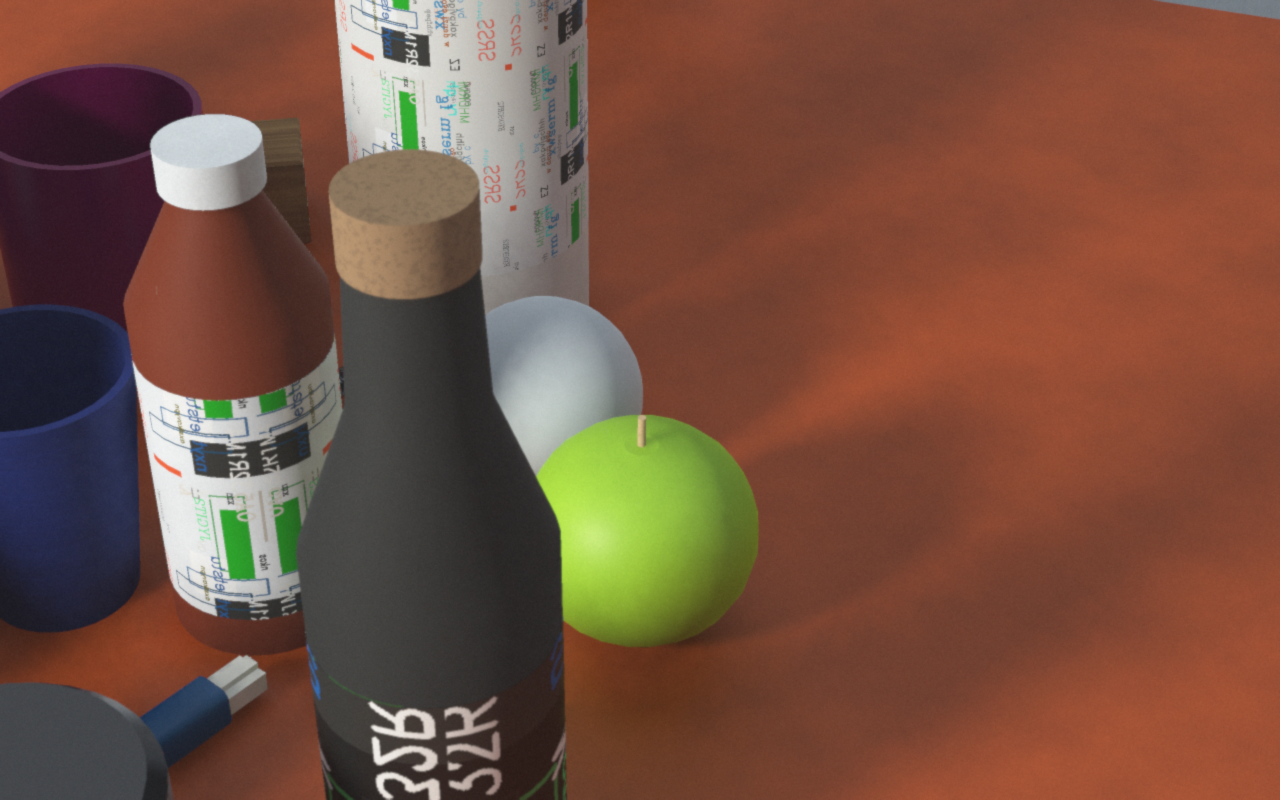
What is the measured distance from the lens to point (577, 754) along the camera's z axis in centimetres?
59.3

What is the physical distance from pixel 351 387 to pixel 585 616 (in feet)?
0.647

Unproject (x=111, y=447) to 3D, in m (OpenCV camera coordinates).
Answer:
(-0.157, 0.014, 0.600)

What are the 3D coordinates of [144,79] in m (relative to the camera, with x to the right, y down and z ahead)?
(-0.187, -0.121, 0.763)

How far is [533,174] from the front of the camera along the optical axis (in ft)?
2.328

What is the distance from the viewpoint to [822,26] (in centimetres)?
98.0

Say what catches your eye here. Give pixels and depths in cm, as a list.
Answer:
- plug (204, 707): 58.9 cm

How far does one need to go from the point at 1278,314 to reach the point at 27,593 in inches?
18.66

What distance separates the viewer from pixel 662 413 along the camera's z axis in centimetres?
72.8

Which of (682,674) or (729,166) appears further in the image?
(729,166)

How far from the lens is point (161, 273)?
558mm

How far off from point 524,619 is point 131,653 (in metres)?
0.226

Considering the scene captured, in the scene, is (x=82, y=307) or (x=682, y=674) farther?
(x=82, y=307)

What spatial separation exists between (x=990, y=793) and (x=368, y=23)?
0.322 m

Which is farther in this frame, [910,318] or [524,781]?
[910,318]

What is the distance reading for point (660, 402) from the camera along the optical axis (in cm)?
73.3

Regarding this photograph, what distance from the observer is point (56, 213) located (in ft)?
2.334

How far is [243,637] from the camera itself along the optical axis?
621 millimetres
